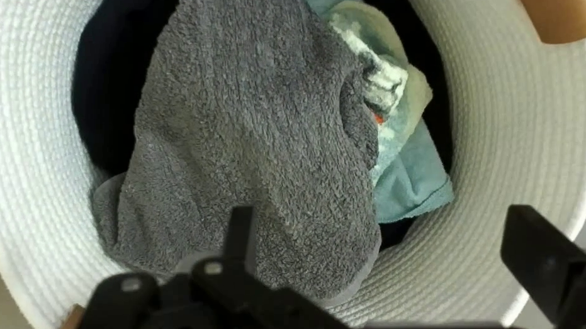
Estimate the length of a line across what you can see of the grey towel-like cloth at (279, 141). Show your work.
True span ≈ 17.6 cm
Edges: (144, 86), (369, 178)
Span in the image = sqrt((369 - 144)^2 + (178 - 86)^2) = 243 px
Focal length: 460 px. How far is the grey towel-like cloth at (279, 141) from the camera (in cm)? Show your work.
Distance = focal length * true span / span in the image = 460 * 17.6 / 243 = 33.3 cm
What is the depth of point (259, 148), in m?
0.314
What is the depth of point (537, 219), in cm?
14.4
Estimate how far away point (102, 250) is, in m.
0.376
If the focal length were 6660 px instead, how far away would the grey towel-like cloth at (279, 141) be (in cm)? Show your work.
Distance = focal length * true span / span in the image = 6660 * 17.6 / 243 = 482.4 cm
